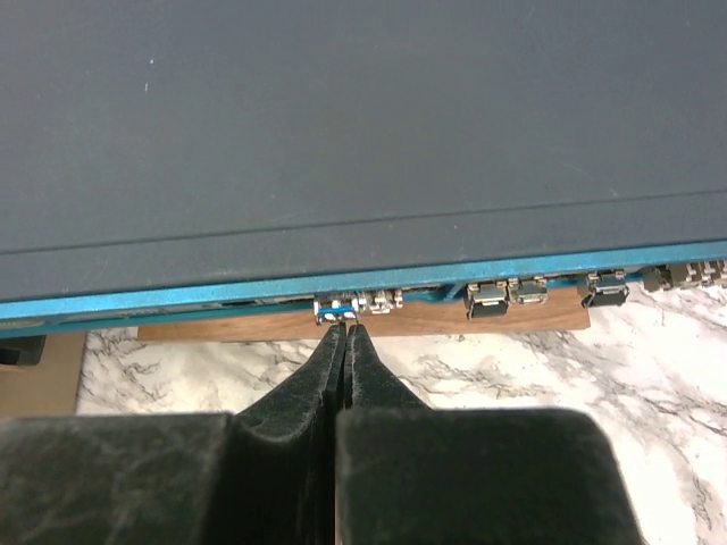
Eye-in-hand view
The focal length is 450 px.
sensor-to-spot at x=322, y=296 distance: 14 cm
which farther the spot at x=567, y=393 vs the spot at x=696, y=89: the spot at x=567, y=393
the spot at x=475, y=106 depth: 15 cm
